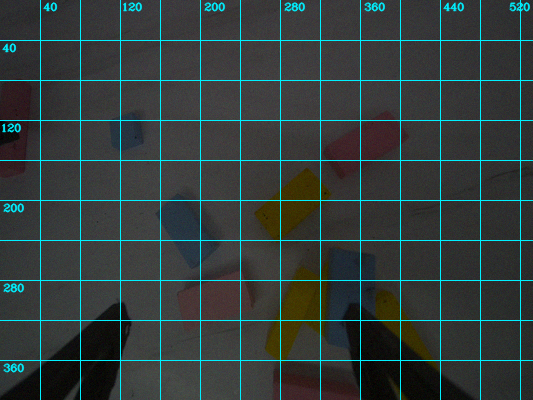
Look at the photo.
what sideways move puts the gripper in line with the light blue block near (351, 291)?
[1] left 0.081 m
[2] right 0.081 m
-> 2
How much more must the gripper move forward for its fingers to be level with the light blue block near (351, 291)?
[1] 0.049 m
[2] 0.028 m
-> 1
